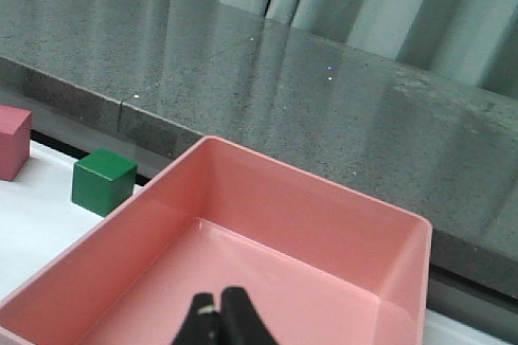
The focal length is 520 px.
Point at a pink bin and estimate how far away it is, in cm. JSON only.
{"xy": [328, 260], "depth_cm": 54.6}
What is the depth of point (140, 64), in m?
0.70
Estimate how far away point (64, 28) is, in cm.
74.7
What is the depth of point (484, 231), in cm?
52.5
